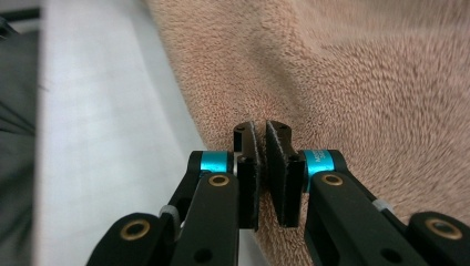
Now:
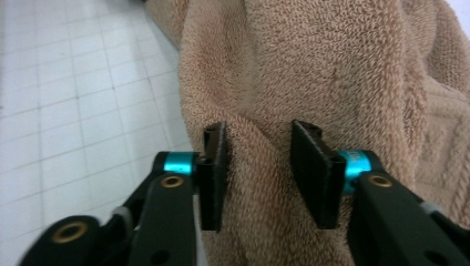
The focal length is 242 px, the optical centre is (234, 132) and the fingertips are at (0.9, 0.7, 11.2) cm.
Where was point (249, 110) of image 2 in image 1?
[247, 75]
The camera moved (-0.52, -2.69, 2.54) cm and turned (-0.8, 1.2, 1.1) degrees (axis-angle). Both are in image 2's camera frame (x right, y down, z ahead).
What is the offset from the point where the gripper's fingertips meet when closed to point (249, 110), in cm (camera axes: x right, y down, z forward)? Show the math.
Match in image 1: (247, 75)
Lens distortion: small
Corrected for the turn = (247, 75) rotated by (0.8, -1.2, -1.1) degrees = (241, 71)
Parallax in y = 71 - 110 = -39 px
Pixels from centre = 71 - 132 = -61 px
Depth = (focal length * move down - pixels from centre * move ahead) / parallax = (242 * (-2.69) - (-61) * 2.54) / (-39) = (-650.98 - (-154.94)) / (-39) = -496.04 / (-39) = 12.7 cm
Right of the camera = (x - centre x) * depth / focal length = (249 - 234) * 12.7 / 242 = 0.8 cm
Down from the camera = (y - centre y) * depth / focal length = (110 - 132) * 12.7 / 242 = -1.2 cm
From the fingertips = (right, down, depth) - fingertips = (0.8, -1.2, 12.7) - (0.9, 0.7, 11.2) = (-0.1, -1.9, 1.5) cm
Would the fingertips close on that exact spot? no
